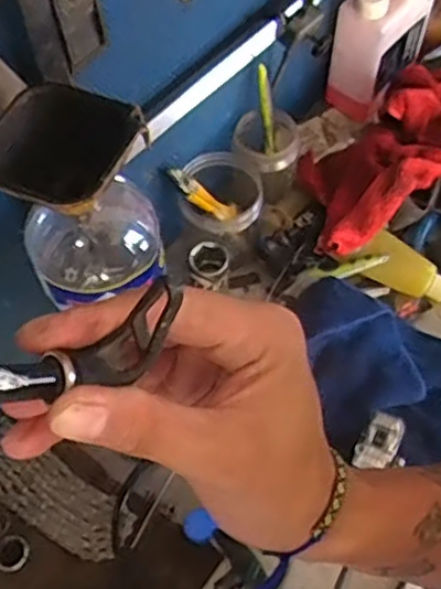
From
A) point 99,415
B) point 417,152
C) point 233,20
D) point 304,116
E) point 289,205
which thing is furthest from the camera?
point 304,116

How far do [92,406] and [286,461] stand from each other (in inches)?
3.07

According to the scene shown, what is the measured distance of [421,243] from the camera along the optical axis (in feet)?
2.77

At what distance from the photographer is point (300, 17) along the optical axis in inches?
27.64

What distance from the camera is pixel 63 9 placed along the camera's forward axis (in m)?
0.49

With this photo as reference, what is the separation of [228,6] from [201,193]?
191 millimetres

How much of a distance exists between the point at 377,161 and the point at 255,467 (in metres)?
0.59

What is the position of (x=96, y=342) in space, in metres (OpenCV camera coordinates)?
(-0.041, 0.016, 0.237)

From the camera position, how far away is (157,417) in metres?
0.24

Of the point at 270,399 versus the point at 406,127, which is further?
the point at 406,127

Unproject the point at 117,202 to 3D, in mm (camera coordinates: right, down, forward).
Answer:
(-87, -78, 604)

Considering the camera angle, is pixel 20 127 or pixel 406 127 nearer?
pixel 20 127

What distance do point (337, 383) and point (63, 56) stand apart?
15.45 inches

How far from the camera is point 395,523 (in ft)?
1.02

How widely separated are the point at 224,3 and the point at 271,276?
0.991ft

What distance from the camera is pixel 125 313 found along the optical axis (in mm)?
239

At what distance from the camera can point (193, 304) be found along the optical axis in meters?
0.25

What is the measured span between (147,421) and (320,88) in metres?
0.78

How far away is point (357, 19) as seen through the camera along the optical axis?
814 millimetres

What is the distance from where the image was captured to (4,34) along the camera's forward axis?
0.48 m

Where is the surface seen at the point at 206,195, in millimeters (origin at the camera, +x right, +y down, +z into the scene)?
(-15, -107, 768)

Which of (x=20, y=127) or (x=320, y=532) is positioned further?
(x=20, y=127)

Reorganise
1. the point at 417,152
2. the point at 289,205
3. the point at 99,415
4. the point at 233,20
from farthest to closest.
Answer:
the point at 289,205 > the point at 417,152 > the point at 233,20 > the point at 99,415
